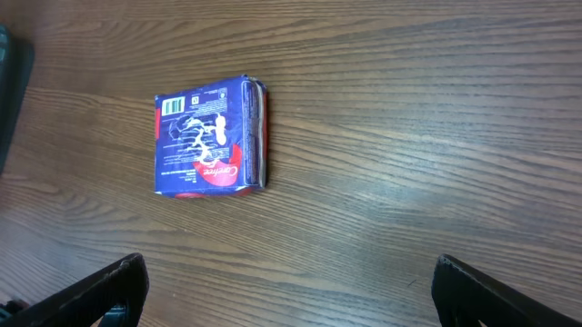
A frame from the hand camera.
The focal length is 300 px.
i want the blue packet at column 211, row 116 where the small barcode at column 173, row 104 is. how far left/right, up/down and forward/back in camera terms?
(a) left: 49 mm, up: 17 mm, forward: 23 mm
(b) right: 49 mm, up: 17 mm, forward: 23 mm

a

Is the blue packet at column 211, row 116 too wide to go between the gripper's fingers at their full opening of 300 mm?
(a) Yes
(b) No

b

